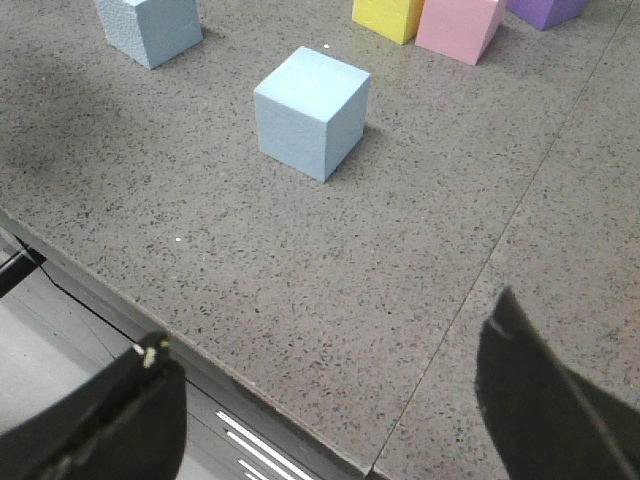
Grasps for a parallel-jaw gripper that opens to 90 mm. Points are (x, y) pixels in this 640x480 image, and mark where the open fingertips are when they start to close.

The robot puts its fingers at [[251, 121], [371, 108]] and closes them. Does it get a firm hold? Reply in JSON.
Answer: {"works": true}

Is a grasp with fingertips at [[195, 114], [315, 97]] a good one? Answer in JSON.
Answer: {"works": false, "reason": "finger_hits_object"}

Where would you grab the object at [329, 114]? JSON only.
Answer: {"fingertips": [[251, 123], [371, 108]]}

